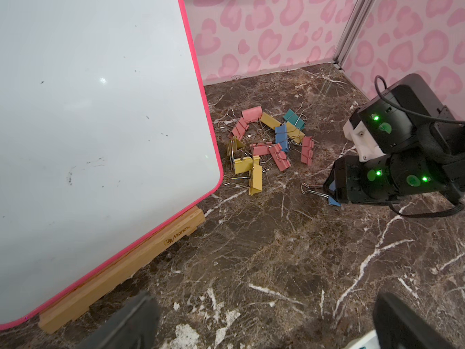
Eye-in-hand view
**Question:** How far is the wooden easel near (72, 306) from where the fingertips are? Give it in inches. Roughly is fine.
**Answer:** 10 inches

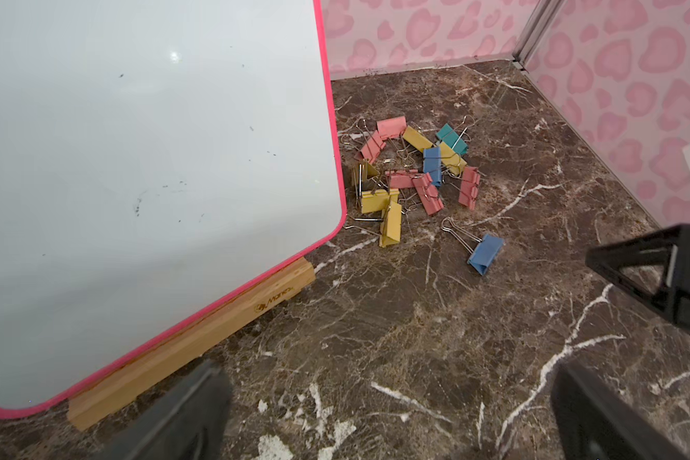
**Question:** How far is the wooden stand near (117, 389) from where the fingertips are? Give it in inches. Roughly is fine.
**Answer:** 10 inches

